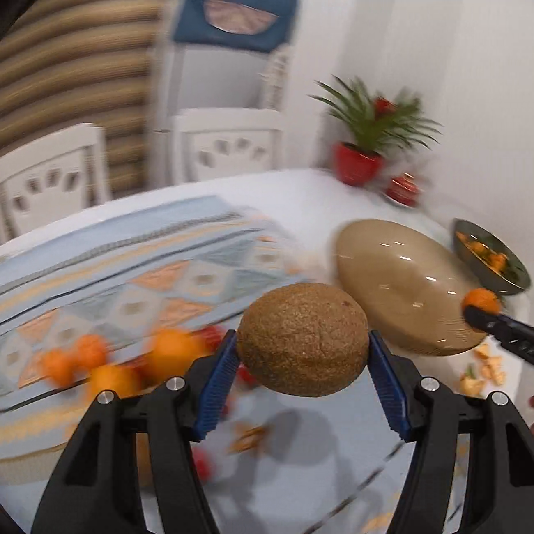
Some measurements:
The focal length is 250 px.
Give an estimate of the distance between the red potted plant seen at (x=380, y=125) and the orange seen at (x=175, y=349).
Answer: 27.7 inches
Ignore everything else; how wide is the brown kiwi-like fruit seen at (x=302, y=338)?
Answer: 2.2 inches
